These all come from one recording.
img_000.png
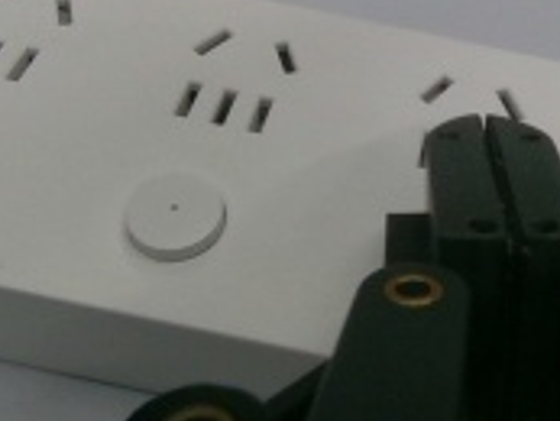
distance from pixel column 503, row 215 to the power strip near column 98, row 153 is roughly 2.7 inches
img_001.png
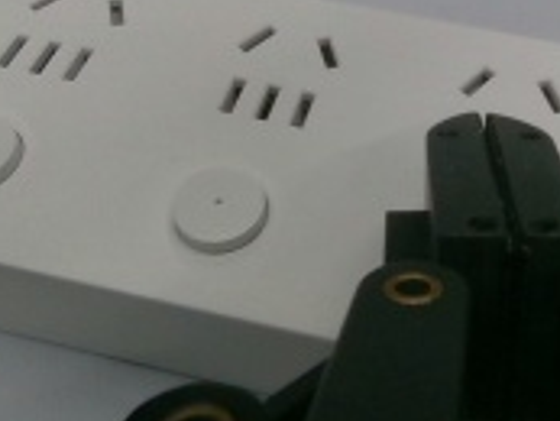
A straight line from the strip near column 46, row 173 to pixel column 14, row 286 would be 0.7 inches long.
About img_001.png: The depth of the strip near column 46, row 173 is 4.8 inches.
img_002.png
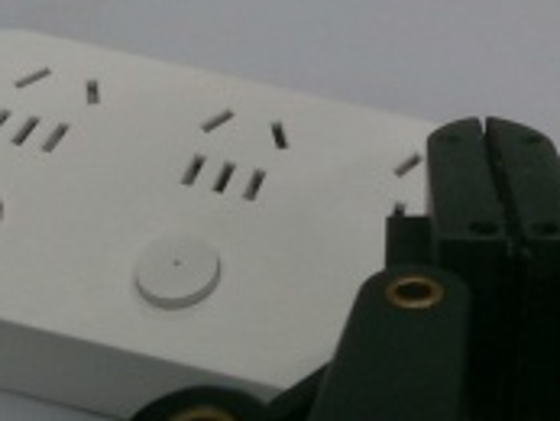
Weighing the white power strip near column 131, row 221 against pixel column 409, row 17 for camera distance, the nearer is the white power strip near column 131, row 221.
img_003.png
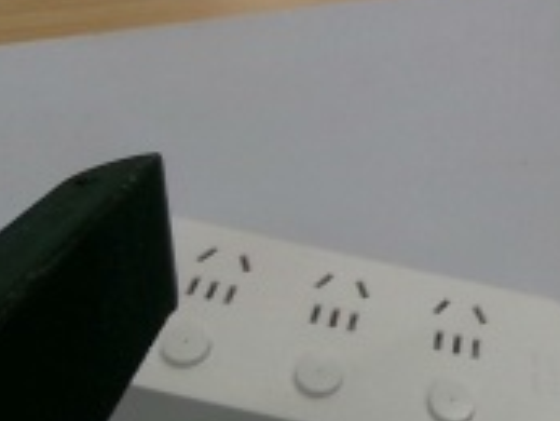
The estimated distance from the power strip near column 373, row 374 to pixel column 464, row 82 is 8.8 inches.
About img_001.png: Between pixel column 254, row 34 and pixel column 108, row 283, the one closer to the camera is pixel column 108, row 283.
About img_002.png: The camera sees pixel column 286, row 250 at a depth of 5.3 inches.
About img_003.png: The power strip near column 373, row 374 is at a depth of 8.9 inches.
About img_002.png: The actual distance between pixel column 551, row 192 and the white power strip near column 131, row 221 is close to 3.3 inches.
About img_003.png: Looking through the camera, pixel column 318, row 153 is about 13.6 inches away.
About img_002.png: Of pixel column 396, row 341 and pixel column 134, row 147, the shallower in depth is pixel column 396, row 341.
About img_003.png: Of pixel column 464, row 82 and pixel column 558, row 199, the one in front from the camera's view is pixel column 558, row 199.
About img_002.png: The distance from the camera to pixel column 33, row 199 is 5.6 inches.
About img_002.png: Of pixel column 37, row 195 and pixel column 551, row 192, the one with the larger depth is pixel column 37, row 195.
